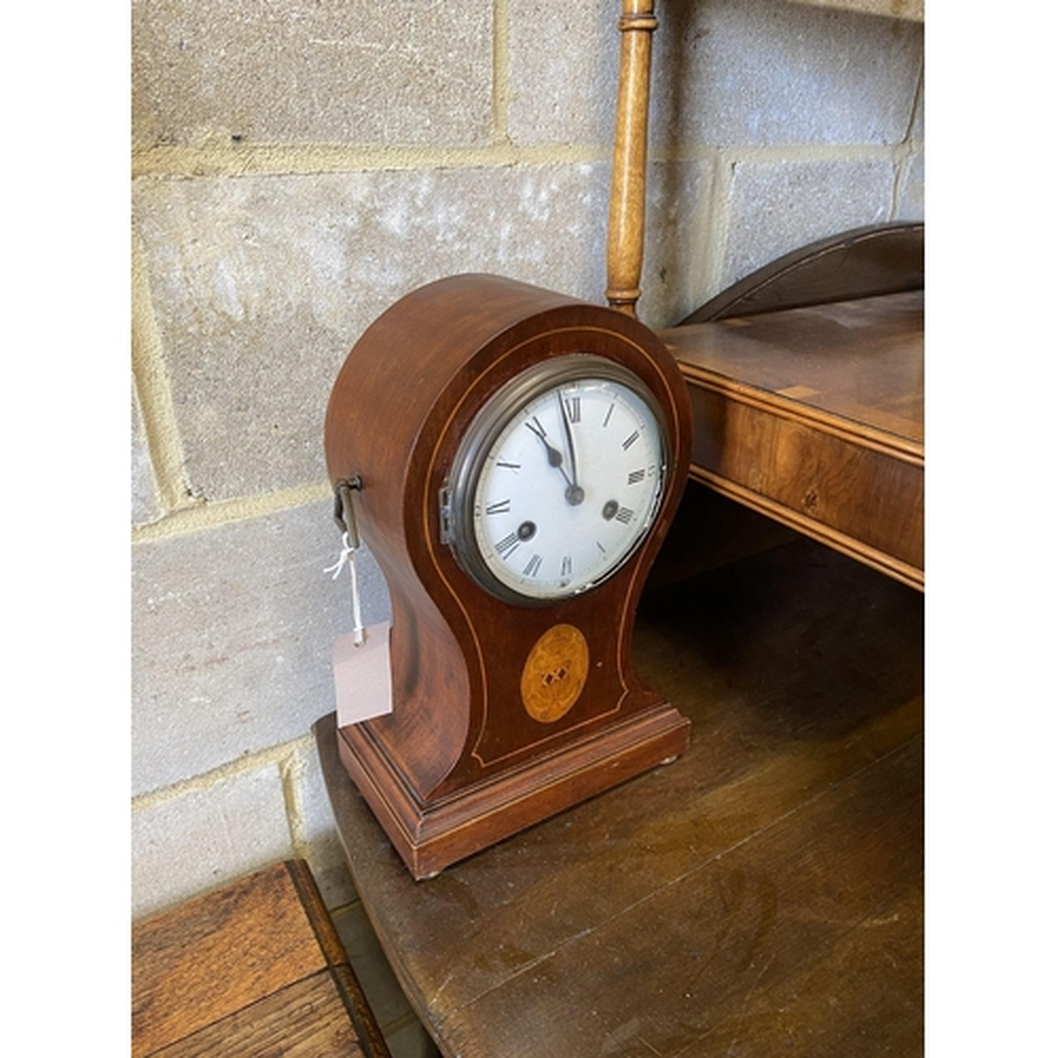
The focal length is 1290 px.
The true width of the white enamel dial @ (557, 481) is 13 centimeters.
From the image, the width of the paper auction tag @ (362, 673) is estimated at 3 centimeters.
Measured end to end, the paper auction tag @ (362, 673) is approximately 5 centimeters.
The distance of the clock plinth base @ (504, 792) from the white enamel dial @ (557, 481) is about 18 centimeters.
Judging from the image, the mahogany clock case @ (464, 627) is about 29 centimeters long.
